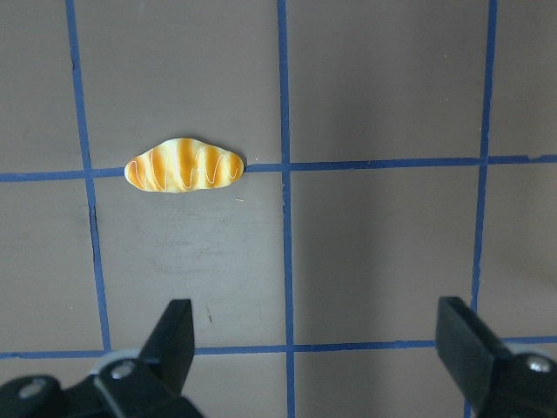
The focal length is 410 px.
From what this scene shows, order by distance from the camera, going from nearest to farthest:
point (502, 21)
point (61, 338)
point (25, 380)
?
point (25, 380) < point (502, 21) < point (61, 338)

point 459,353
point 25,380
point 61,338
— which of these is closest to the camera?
point 25,380

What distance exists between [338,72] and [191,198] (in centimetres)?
22.7

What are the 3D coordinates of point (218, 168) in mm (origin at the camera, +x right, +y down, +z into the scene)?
(-78, -46, 474)

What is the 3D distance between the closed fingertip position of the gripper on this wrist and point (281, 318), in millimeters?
378

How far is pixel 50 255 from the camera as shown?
1.653ft

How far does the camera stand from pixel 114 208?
1.618ft

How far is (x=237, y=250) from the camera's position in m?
0.51

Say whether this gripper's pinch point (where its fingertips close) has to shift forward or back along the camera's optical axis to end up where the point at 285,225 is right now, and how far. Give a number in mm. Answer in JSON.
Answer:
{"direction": "forward", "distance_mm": 340}

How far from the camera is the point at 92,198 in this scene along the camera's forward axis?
0.49m

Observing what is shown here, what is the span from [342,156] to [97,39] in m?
0.31

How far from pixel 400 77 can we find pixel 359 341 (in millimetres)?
332

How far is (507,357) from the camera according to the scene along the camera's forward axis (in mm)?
107

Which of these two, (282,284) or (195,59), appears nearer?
(195,59)

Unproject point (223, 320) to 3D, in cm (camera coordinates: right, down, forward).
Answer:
(-8.0, 14.4, 52.2)

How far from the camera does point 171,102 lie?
47.0cm

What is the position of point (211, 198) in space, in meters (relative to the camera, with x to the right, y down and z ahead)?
(-0.089, -0.010, 0.492)

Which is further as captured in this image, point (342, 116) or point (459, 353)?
point (342, 116)

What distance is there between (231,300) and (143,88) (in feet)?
0.91

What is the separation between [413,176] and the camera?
48.9 cm

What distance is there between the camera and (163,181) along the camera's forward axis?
0.48m

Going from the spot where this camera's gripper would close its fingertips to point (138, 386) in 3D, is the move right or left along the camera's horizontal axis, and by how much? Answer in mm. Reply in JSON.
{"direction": "left", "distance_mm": 45}

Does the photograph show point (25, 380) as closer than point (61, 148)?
Yes

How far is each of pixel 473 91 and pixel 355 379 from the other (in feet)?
1.28

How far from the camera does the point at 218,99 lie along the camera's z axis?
47.0 cm

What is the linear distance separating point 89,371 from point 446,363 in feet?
1.74

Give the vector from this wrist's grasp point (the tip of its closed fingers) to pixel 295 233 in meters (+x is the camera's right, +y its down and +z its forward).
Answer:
(0.001, -0.006, 0.342)
